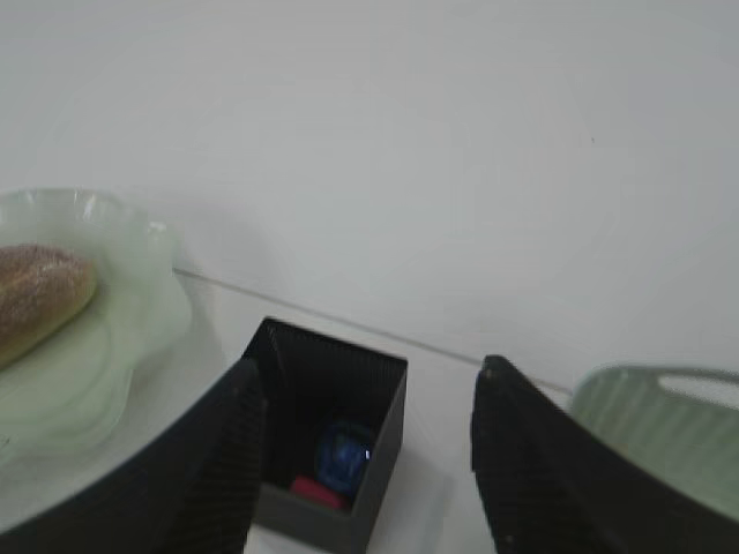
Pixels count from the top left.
What's farther from the viewpoint: the point at (656, 523) or the point at (340, 472)?

The point at (340, 472)

What's farther from the viewpoint: the point at (327, 513) or the point at (576, 320)?

The point at (576, 320)

What's farther from the viewpoint: the point at (143, 97) or the point at (432, 296)?

The point at (143, 97)

